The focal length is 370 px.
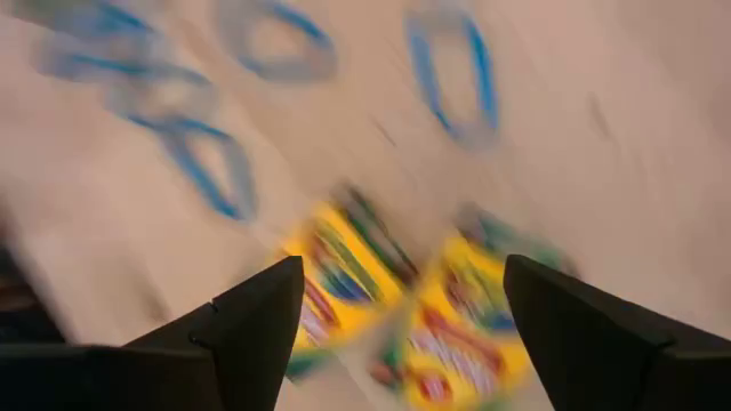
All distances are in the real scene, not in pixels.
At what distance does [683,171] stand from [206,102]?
276mm

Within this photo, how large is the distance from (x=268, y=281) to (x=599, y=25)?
200 millimetres

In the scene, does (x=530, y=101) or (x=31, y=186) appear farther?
(x=31, y=186)

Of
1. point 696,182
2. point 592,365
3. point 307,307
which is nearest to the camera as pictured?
point 592,365

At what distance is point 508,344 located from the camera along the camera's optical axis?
20.2cm

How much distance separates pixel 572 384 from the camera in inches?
3.00

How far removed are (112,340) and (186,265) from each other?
0.325 ft

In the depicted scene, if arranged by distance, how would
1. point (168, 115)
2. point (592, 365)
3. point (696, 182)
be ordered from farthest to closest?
point (168, 115)
point (696, 182)
point (592, 365)

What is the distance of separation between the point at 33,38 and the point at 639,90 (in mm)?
410

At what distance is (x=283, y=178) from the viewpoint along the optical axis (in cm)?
23.5

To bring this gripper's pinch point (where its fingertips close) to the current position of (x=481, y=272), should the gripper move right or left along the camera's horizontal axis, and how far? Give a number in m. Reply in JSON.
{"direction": "right", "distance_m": 0.051}

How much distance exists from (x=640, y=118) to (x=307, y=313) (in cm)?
21.2

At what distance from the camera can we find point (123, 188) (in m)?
0.27

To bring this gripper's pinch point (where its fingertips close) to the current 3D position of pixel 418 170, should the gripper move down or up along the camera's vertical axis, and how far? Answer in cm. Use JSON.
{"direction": "up", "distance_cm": 3.9}

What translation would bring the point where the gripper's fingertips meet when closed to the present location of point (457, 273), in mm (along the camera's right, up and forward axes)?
(39, -19, 95)

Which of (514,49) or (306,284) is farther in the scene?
(306,284)

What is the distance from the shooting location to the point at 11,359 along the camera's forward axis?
0.112 ft

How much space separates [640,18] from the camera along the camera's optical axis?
0.581 ft

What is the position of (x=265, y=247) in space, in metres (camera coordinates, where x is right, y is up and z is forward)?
(-0.067, -0.027, 0.242)

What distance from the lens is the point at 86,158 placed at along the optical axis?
277mm

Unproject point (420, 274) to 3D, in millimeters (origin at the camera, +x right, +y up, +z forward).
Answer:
(31, -40, 216)

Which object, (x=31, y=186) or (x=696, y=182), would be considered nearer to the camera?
(x=696, y=182)

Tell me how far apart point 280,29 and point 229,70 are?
0.143 feet

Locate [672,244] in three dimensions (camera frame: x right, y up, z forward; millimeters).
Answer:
(151, -19, 181)

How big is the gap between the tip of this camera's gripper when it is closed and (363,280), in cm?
11.1

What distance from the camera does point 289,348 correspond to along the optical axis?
0.09 meters

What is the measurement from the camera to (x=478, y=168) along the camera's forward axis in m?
0.20
